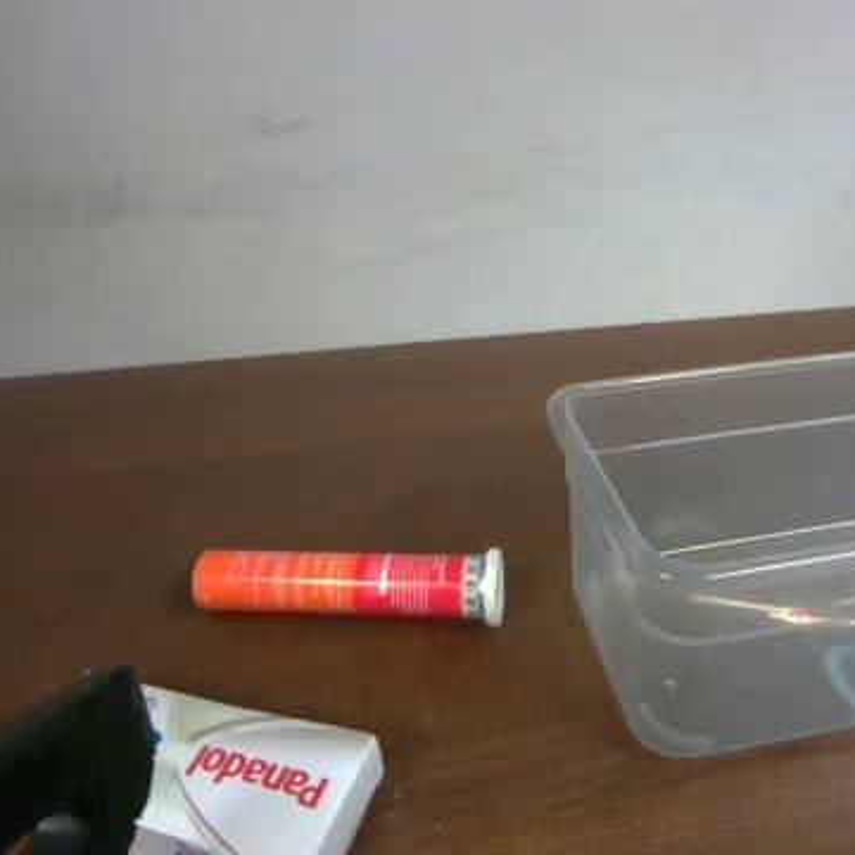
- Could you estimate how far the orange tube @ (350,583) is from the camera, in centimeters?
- 34.2 centimeters
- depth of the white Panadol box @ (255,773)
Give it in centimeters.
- 25.1 centimeters
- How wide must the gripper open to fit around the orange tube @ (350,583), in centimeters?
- 2.7 centimeters
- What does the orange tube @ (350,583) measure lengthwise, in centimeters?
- 14.3 centimeters
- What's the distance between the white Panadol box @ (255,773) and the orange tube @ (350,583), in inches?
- 4.0 inches
